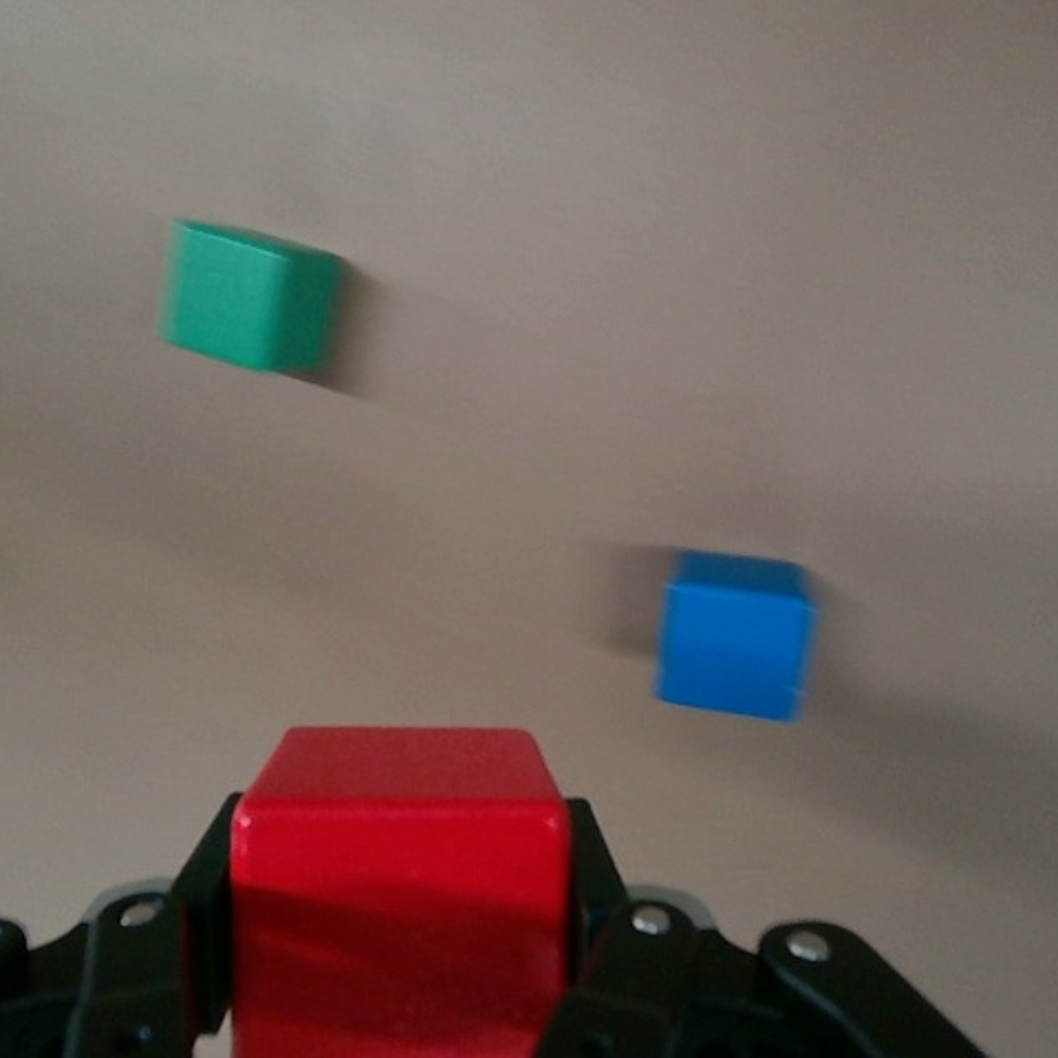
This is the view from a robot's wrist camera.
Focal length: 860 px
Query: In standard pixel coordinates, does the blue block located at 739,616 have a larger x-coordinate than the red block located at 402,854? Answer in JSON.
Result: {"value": "yes"}
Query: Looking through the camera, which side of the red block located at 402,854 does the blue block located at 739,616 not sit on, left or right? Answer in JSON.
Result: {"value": "left"}
